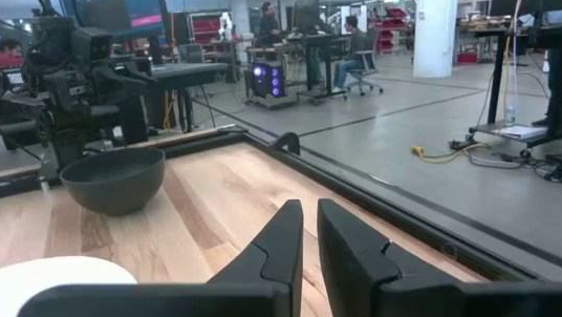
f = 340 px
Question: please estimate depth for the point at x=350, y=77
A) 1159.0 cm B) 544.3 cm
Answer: B) 544.3 cm

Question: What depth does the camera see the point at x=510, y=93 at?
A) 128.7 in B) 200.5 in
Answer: A) 128.7 in

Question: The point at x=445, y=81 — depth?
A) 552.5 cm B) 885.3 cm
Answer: A) 552.5 cm

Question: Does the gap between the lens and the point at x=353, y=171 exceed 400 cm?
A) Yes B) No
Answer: B) No

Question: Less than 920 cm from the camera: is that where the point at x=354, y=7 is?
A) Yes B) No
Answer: A) Yes

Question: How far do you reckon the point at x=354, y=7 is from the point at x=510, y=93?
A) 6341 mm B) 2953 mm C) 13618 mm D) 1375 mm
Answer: B) 2953 mm

